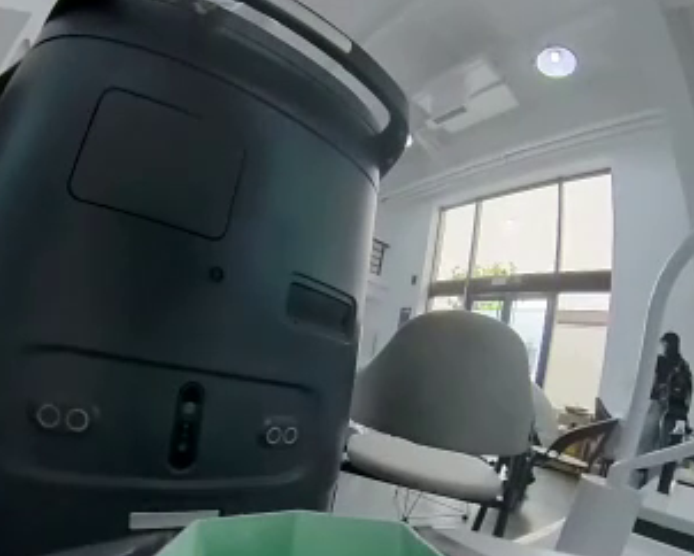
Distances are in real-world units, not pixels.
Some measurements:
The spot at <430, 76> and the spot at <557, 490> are 5.55 m apart.
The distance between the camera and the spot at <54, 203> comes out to 0.24 m.
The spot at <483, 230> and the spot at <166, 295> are 6.51 m apart.
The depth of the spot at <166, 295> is 0.29 m.
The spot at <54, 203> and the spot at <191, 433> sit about 0.25 m from each other.
